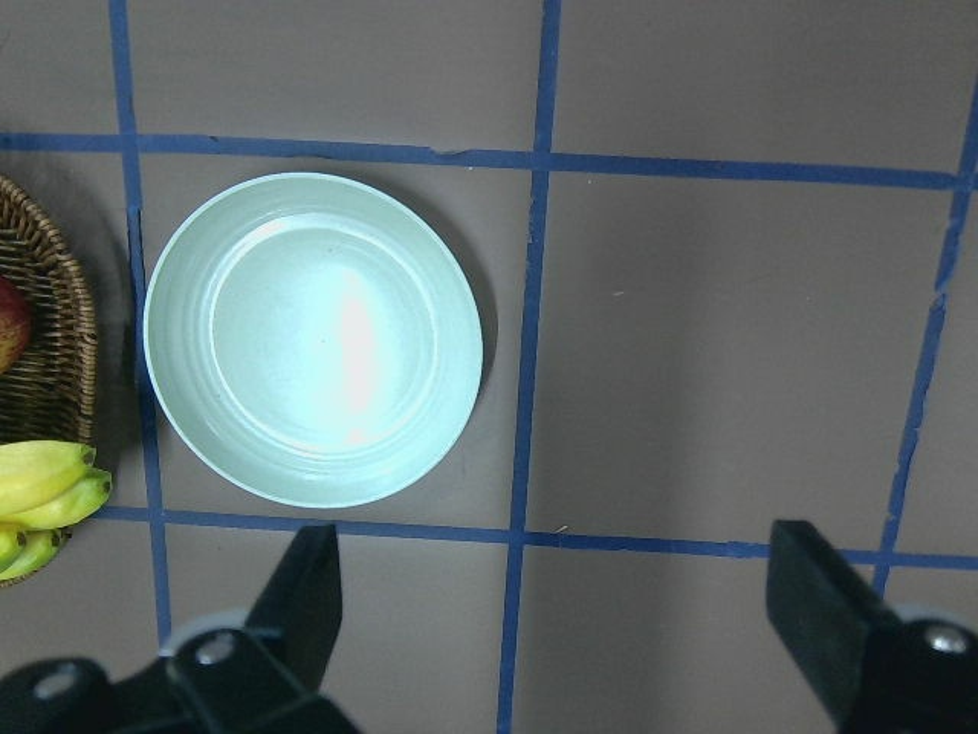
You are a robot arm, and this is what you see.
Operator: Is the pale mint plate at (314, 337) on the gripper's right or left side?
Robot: Left.
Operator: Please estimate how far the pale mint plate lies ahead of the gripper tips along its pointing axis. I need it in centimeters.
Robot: About 27.0 cm.
